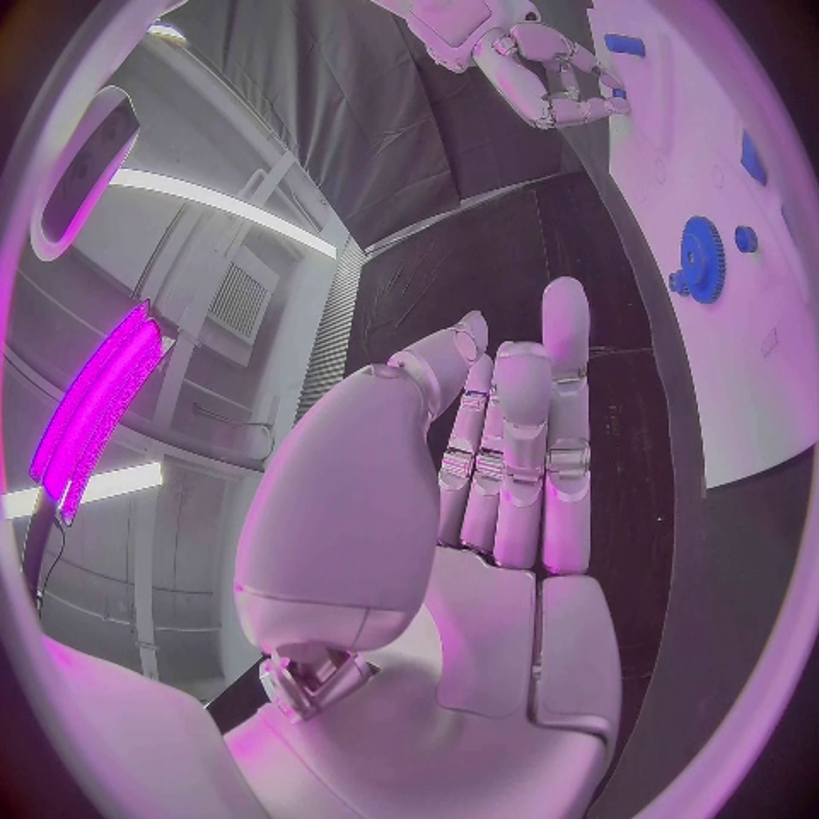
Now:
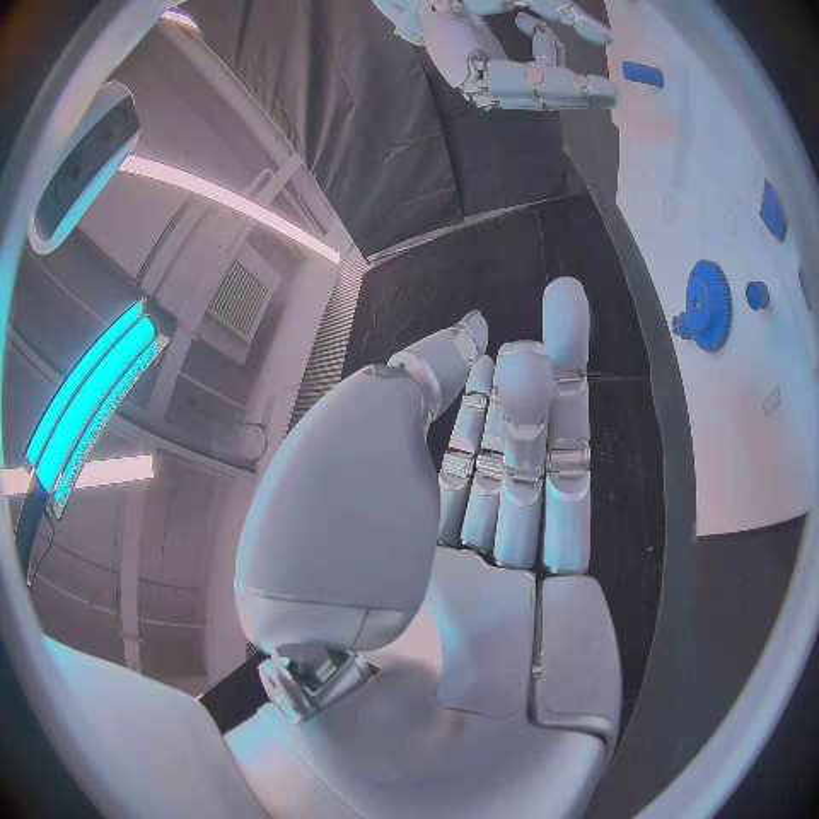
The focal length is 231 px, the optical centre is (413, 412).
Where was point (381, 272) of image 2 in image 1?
[379, 262]
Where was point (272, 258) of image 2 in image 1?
[269, 258]
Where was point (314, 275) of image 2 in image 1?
[312, 272]
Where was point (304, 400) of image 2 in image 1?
[309, 395]
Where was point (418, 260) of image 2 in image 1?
[416, 247]
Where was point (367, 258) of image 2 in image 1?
[365, 250]
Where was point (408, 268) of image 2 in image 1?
[406, 256]
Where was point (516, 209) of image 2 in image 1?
[512, 189]
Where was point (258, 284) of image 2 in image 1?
[257, 285]
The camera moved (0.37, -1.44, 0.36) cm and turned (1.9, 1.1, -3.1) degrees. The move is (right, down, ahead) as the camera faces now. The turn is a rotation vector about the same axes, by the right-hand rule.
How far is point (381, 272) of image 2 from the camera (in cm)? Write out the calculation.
Match in image 1: (379, 262)
Lens distortion: too large to triangulate
Estimated depth ≈ 128.4 cm
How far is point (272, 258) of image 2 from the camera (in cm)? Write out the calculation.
Match in image 1: (269, 258)
Lens distortion: too large to triangulate
Estimated depth ≈ 172.3 cm
